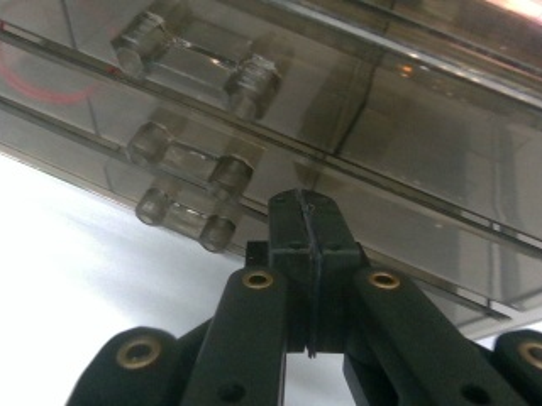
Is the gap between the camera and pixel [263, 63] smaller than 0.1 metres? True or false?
True
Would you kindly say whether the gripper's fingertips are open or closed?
Closed together.
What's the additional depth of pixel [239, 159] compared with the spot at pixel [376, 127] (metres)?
0.023
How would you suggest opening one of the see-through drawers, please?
Grip its handle and pull gently.
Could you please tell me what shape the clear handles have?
Each handle is a straight bar with a thicker, rounded knob at either end.
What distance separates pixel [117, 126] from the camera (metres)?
0.113
